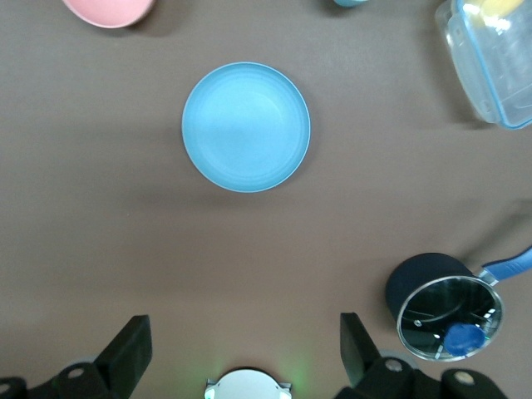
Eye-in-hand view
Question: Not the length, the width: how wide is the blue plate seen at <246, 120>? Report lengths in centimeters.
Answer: 20.1

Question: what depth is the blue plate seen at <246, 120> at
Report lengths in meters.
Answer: 0.509

